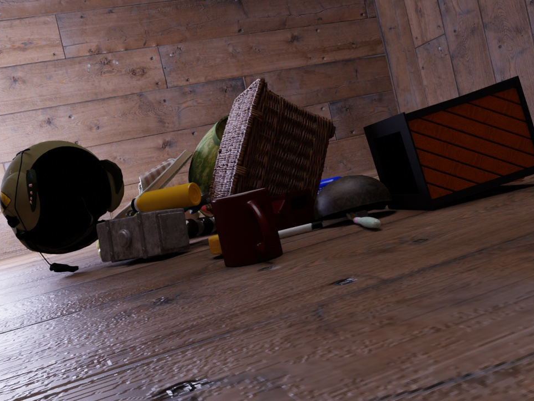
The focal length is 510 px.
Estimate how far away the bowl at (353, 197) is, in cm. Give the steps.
Edges: (315, 208), (390, 193)
Actual size across the view ≈ 12.1 cm
Apparent size = √((390 − 315)² + (208 − 193)²) = 76 px
Depth = focal length × actual size ÷ apparent size = 510 × 12.1 ÷ 76 = 81.2 cm
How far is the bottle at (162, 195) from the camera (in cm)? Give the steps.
Edges: (132, 207), (201, 193)
Actual size across the view ≈ 13.2 cm
Apparent size = √((201 − 132)² + (207 − 193)²) = 70 px
Depth = focal length × actual size ÷ apparent size = 510 × 13.2 ÷ 70 = 96.2 cm
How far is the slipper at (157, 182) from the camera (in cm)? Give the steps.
Edges: (120, 218), (191, 151)
Actual size across the view ≈ 21.8 cm
Apparent size = √((191 − 120)² + (218 − 151)²) = 98 px
Depth = focal length × actual size ÷ apparent size = 510 × 21.8 ÷ 98 = 113.4 cm
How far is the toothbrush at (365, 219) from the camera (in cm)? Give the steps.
Edges: (347, 213), (379, 227)
Actual size across the view ≈ 4.8 cm
Apparent size = √((379 − 347)² + (227 − 213)²) = 35 px
Depth = focal length × actual size ÷ apparent size = 510 × 4.8 ÷ 35 = 69.9 cm
